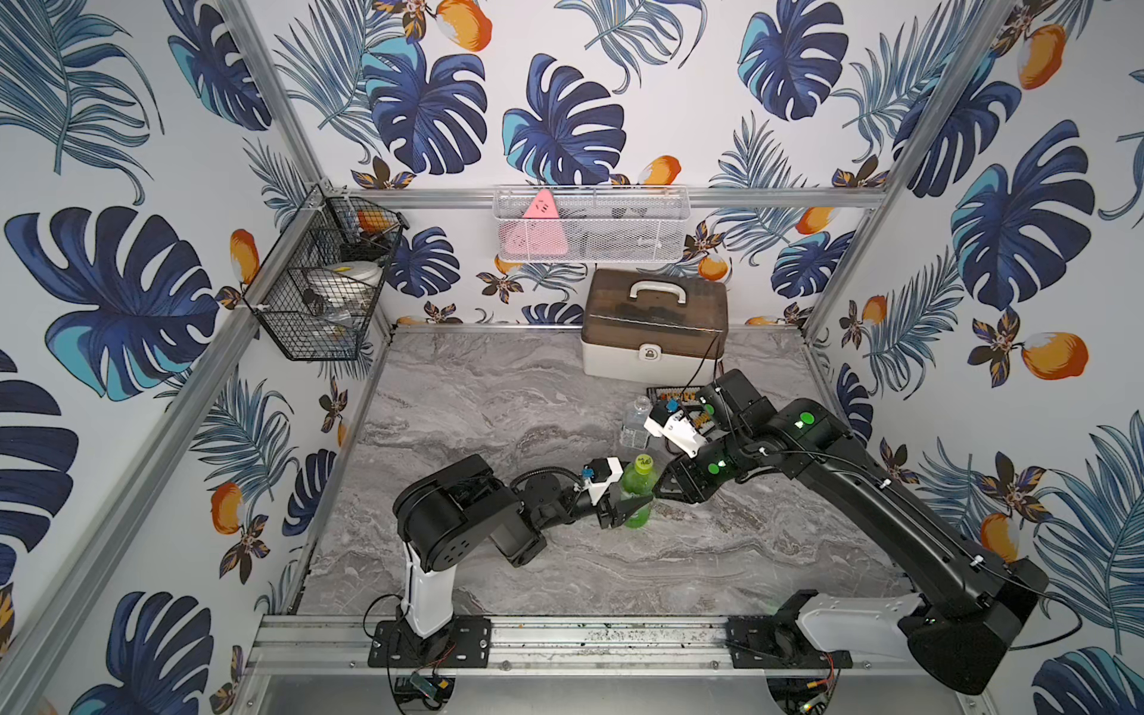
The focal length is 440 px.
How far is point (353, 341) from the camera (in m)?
0.765
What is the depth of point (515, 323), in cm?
128.6
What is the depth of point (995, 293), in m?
0.709
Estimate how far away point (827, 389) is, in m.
1.170
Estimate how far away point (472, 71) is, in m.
0.782
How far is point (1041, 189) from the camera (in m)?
0.647
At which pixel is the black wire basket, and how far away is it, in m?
(316, 295), 0.841 m
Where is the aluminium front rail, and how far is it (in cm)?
(611, 643), 77.2 cm
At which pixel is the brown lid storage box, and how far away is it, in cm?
(636, 326), 96.8 cm
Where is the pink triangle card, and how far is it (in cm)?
(540, 232), 92.0 cm
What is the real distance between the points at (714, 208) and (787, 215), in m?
0.170
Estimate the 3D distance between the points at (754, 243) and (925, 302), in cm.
36.7
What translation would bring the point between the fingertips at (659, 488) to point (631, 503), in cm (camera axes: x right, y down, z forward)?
-3.6, 3.8, 5.4
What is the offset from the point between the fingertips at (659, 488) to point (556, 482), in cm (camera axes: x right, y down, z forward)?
-16.3, -0.9, 0.5
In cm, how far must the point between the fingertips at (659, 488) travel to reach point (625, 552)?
22.8
